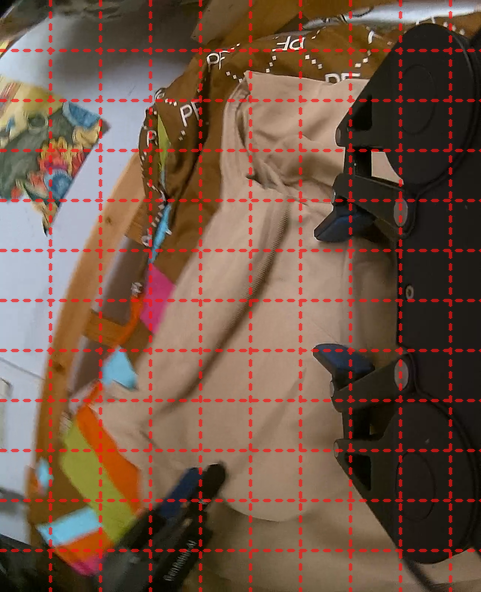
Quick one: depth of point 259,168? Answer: Around 20 cm.
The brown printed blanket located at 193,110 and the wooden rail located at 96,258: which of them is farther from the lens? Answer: That would be the wooden rail.
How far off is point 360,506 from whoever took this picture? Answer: Around 12 cm.
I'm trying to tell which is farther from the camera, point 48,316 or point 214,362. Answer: Point 48,316, I'd say.
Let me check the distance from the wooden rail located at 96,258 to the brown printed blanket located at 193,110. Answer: Approximately 27 cm.
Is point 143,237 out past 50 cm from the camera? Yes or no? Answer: No.
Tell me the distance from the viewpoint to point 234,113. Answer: 21 cm from the camera.
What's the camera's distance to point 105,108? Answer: It's roughly 37 cm from the lens.
